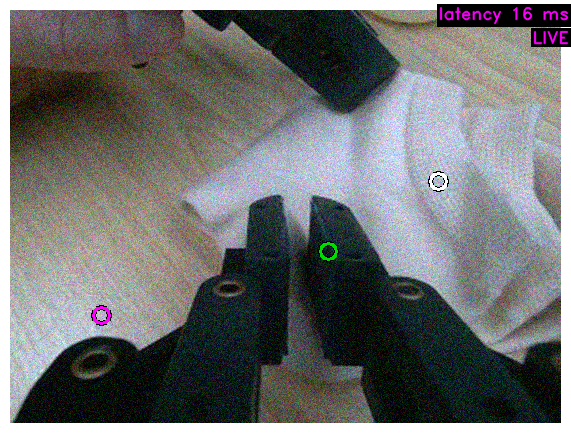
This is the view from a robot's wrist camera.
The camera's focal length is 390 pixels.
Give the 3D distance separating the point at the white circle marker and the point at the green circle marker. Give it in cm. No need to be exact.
5 centimeters.
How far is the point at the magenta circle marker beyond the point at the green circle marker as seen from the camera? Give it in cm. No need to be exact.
3 centimeters.
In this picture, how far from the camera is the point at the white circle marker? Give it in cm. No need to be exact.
11 centimeters.
